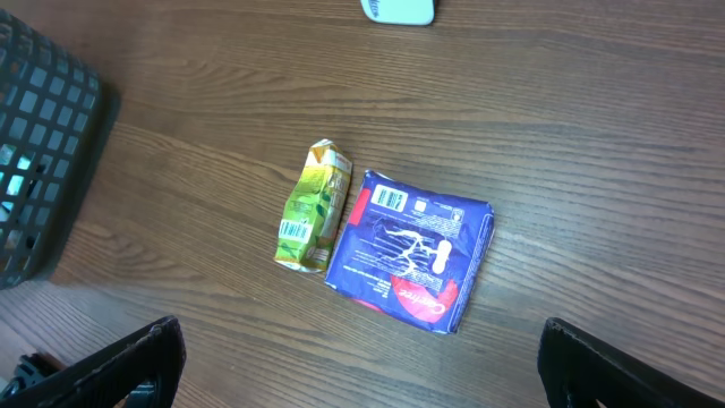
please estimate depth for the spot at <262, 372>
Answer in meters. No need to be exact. 0.42 m
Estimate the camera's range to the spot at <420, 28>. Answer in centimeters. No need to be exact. 44 cm
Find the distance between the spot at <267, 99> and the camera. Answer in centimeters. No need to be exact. 50 cm
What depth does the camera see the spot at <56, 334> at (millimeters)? 538 mm
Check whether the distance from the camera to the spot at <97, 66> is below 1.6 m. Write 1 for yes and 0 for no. 1
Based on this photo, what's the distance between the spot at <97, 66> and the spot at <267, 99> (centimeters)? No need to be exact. 38 cm
